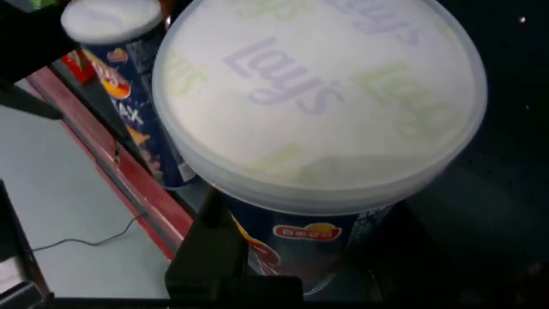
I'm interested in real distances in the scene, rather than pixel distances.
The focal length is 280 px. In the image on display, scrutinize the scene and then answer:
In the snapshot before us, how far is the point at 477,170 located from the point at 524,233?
0.285ft

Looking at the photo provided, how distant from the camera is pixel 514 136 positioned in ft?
1.064

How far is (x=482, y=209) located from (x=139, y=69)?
1.313 feet

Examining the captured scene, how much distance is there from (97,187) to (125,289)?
20.07 inches

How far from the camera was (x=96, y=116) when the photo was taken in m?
0.441

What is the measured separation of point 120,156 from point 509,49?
0.483m

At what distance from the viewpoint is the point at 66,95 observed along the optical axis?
0.480 meters

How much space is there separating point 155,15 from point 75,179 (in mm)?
1478

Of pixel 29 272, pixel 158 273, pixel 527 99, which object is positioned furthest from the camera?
pixel 158 273

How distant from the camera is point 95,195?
1.323 m

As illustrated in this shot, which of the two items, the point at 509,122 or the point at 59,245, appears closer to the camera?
the point at 509,122

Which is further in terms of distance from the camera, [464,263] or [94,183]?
[94,183]

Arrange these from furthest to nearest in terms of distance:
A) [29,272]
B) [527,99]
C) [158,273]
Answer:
[158,273] → [29,272] → [527,99]

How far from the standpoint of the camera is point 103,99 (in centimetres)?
45.8

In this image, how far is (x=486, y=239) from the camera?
1.055 ft

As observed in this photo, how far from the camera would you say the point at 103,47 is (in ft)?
0.631

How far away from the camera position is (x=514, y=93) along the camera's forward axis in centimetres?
30.0

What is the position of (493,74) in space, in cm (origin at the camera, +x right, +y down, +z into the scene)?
(23.8, -8.8, 30.3)

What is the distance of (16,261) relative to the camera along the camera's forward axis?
0.441 metres

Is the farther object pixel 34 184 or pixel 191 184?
pixel 34 184

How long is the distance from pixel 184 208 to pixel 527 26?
39.8 centimetres

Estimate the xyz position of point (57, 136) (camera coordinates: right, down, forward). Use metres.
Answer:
(-1.158, -0.102, 1.514)

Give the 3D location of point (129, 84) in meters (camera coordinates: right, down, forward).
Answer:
(-0.111, -0.055, 0.218)
